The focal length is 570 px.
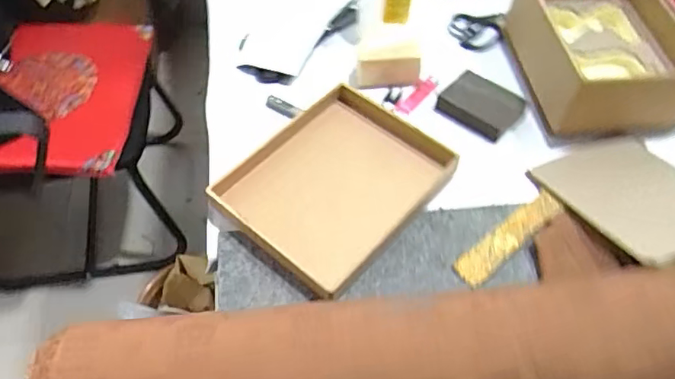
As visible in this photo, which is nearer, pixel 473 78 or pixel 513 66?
pixel 473 78

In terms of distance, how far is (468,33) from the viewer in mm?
790

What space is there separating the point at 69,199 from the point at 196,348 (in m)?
0.990

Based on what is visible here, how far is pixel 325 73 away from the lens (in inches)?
30.37

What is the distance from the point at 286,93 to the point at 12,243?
910mm

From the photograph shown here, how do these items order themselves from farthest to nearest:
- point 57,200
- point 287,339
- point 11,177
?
point 57,200, point 11,177, point 287,339

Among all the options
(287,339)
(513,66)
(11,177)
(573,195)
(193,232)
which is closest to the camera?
(287,339)

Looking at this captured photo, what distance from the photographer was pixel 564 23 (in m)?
0.745

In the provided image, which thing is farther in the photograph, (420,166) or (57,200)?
(57,200)

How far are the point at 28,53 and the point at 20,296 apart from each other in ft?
1.901

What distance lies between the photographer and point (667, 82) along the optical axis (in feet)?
2.046

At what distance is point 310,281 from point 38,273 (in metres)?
1.062

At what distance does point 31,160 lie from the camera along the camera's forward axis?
40.92 inches

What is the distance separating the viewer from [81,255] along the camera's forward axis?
1363mm

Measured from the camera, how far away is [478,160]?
66.8cm

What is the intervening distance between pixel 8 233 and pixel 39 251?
0.079 metres

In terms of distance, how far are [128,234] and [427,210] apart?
0.932 meters

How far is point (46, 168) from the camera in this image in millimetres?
1049

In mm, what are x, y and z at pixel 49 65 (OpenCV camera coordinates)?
(-614, -264, 1207)

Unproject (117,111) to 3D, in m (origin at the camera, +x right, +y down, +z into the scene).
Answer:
(-0.501, -0.178, 1.291)

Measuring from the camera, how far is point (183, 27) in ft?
5.577

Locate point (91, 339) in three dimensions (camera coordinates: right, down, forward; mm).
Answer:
(-195, 120, 450)
